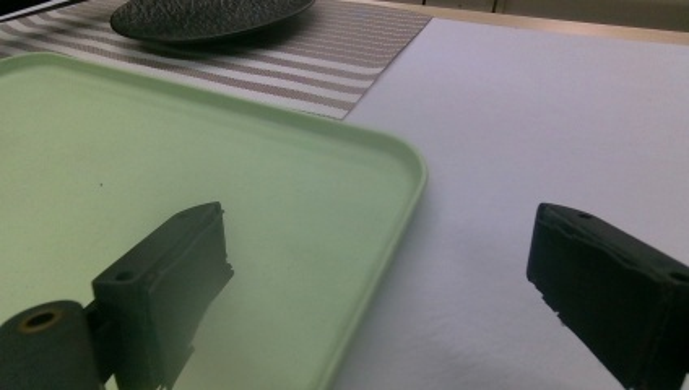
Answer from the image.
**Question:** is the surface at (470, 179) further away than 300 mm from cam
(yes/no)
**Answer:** no

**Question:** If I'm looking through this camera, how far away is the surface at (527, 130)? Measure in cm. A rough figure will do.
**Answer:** 22 cm

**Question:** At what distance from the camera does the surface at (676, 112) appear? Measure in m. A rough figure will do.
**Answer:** 0.23 m

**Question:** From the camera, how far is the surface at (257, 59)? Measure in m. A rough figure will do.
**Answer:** 0.31 m

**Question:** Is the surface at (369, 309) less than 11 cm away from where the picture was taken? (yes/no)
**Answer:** no

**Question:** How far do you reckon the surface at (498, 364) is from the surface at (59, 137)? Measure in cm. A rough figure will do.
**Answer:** 28 cm

